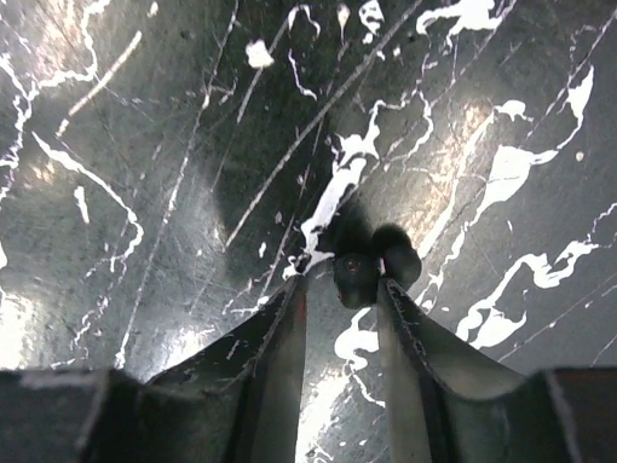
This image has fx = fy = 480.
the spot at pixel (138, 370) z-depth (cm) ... 16.7
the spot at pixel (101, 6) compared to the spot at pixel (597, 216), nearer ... spot at pixel (101, 6)
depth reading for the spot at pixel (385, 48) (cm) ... 12.1
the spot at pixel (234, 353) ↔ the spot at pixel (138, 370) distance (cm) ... 9.5
